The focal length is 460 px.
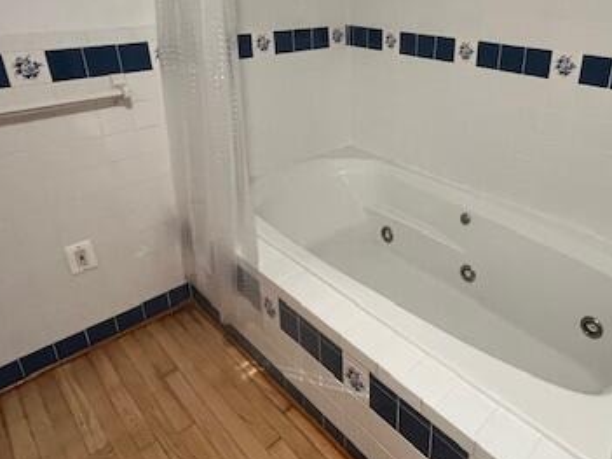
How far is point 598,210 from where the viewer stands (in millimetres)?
1301

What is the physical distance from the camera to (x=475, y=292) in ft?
5.44

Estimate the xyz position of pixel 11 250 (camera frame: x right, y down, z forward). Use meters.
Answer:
(-0.82, 0.04, 1.52)

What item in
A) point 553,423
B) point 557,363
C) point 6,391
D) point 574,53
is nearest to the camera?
point 553,423

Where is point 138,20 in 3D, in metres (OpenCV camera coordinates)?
(-0.49, -0.64, 1.42)

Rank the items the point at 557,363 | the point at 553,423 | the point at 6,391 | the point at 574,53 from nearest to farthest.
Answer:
the point at 553,423, the point at 574,53, the point at 557,363, the point at 6,391

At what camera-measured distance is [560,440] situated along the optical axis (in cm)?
86

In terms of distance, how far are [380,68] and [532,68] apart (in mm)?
689

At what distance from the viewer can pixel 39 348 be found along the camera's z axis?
5.57ft

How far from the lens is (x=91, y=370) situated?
172 centimetres

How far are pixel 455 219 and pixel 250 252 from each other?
0.77 metres

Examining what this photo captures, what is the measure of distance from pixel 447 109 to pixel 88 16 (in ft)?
3.90

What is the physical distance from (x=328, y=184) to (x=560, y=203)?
968 mm

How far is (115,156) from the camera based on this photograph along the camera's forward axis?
156 cm

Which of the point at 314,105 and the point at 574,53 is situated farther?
the point at 314,105

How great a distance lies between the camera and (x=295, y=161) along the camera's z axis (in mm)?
2039

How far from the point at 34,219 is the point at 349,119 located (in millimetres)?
1238

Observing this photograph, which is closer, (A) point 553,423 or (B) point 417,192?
(A) point 553,423

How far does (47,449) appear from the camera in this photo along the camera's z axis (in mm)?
1501

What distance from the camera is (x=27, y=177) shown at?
1.45 meters

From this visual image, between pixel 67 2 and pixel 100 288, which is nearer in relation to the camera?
pixel 67 2

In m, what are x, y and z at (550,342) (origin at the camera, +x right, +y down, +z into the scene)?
(0.81, 0.37, 1.44)

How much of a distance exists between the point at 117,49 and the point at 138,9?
0.45ft
